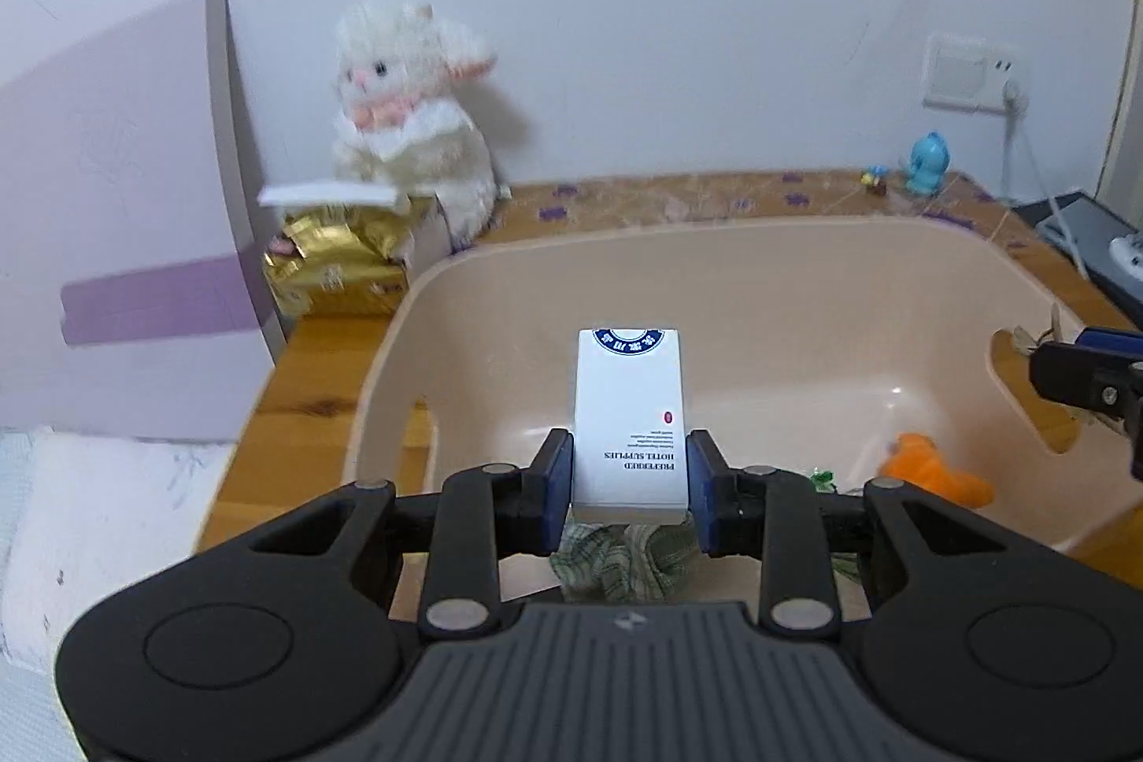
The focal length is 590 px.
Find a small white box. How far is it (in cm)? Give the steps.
Pixel: (630, 419)
Edges: (574, 426), (684, 426)
Span in pixels = 684 − 574 = 110 px
True span ≈ 2.9 cm
Distance from the camera = focal length × true span / span in pixels = 590 × 2.9 / 110 = 15.6 cm
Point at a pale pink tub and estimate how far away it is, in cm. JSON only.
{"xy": [788, 253], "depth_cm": 30.2}
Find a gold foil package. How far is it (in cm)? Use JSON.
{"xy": [339, 269], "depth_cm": 41.8}
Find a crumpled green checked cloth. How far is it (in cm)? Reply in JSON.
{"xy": [623, 565], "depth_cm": 22.8}
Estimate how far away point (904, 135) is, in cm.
65.1
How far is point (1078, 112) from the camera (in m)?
0.647
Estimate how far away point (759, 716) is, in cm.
4.4
